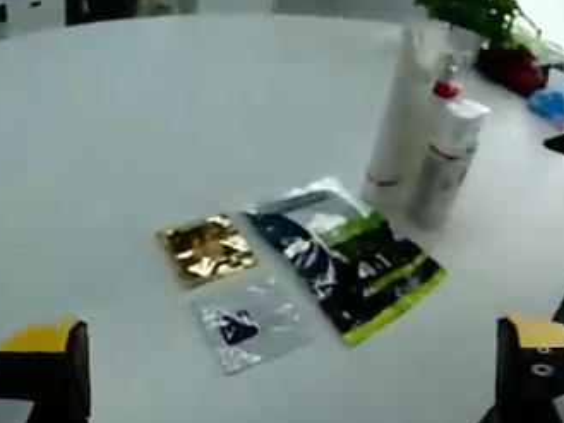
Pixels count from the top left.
Prompt: Is the distance from the camera to the white desk @ [93, 160] smaller than the distance from the camera to the point at [165, 2]? Reply YES or NO.
Response: YES

Prompt: How far away does the point at [76, 399] sit from the point where this was shot (centimetres)?
Response: The depth of the point at [76, 399] is 7.3 cm.

Prompt: Which of the point at [408, 185] or the point at [516, 95] is the shorter distance from the camera?
Response: Looking at the point at [408, 185] and the point at [516, 95], the camera sits closer to the point at [408, 185].

Prompt: I want the depth gap: how far behind the point at [143, 220] is the point at [167, 180] (centimetres)?
Response: The camera's distance to the point at [167, 180] is greater than its distance to the point at [143, 220] by 4.8 cm.

Prompt: How much distance separates the camera from the point at [367, 274] (centimetres)?
Response: The photo places the point at [367, 274] at a depth of 28.1 cm.

